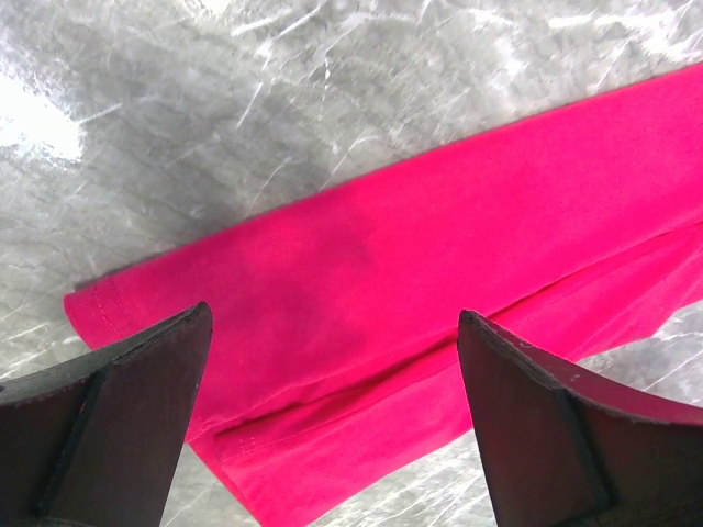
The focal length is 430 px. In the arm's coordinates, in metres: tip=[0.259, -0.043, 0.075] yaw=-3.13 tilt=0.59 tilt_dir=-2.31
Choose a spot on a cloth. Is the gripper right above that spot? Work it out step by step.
Cloth: pixel (553, 224)
Where the gripper would land: (282, 247)
Gap right in the picture: about 0.160 m
Gap up in the picture: about -0.007 m, ignoring height (the point only appears above the landing spot because of the viewpoint)
Picture right, in the arm's axes = (cos(yaw), sin(yaw)) = (cos(-3.13), sin(-3.13)) = (-1.000, -0.012)
Picture up, in the arm's axes = (-sin(yaw), cos(yaw)) = (0.012, -1.000)
Move = gap right * picture right + gap up * picture up = 0.160 * (-1.000, -0.012) + (-0.007) * (0.012, -1.000) = (-0.160, 0.005) m
Goal = tip + move = (0.259, -0.043) + (-0.160, 0.005) = (0.099, -0.038) m
Distance to move = sqrt((-0.160)^2 + 0.005^2) = 0.160 m
Lined up (within 0.02 m)? 0.160 >= 0.02, so no
